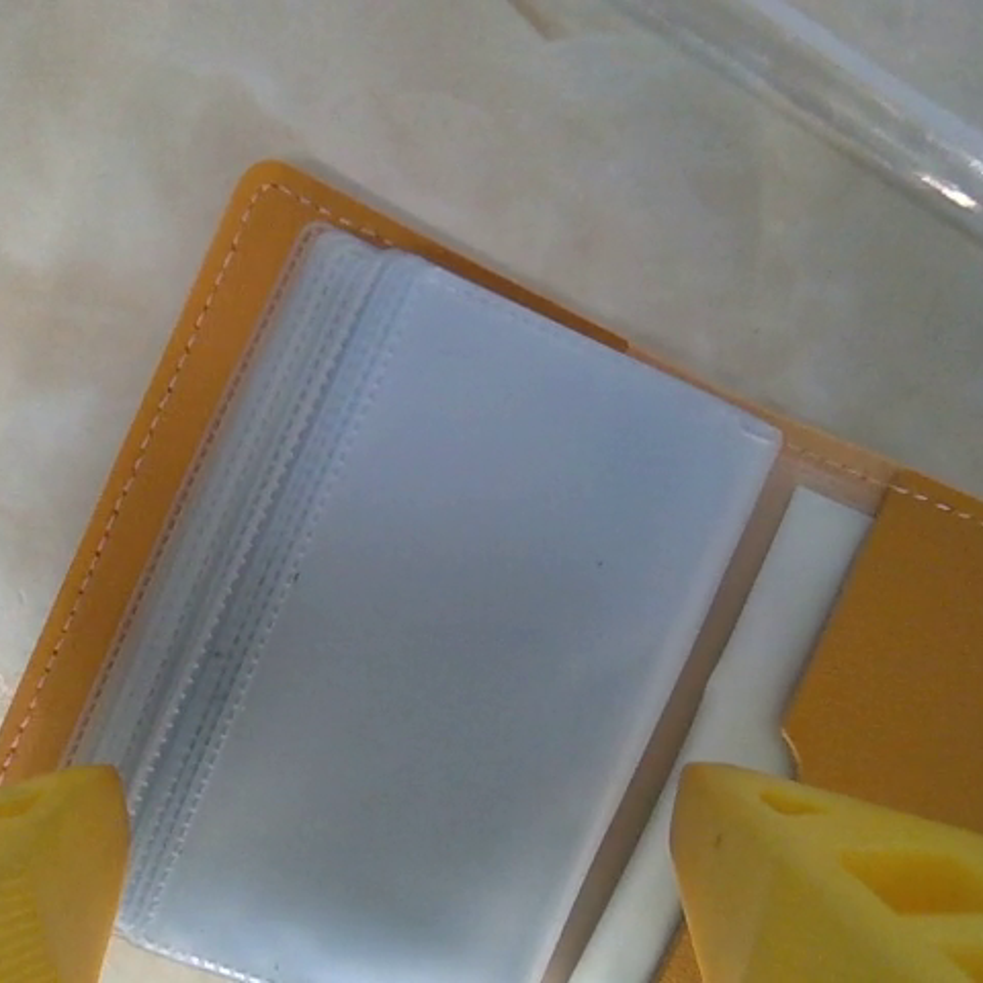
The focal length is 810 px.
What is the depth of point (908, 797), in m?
0.118
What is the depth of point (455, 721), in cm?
11.1
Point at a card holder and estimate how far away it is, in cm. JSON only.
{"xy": [404, 646], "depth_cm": 11.0}
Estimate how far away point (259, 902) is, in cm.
10.9
